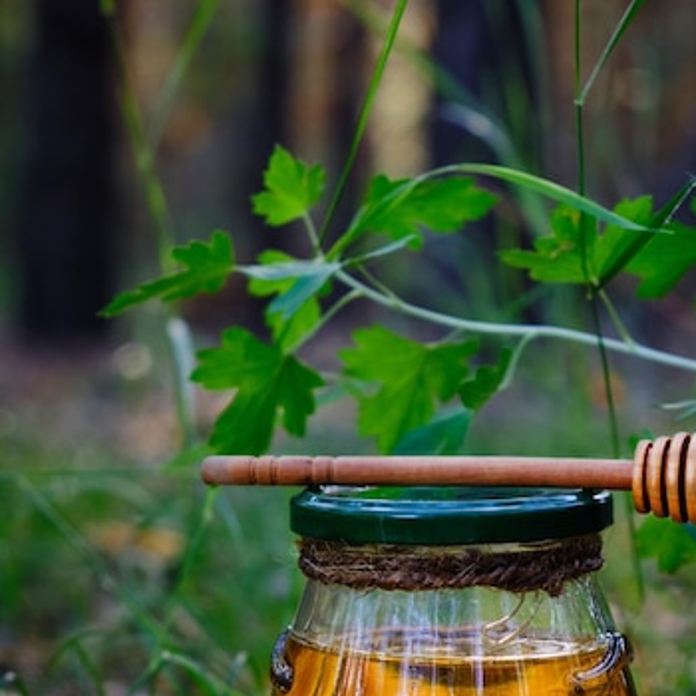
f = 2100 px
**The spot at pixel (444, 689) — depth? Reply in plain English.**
Looks like 586 mm.

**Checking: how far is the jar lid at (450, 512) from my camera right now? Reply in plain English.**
Estimated at 577 mm.

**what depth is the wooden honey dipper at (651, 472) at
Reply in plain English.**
Around 565 mm.

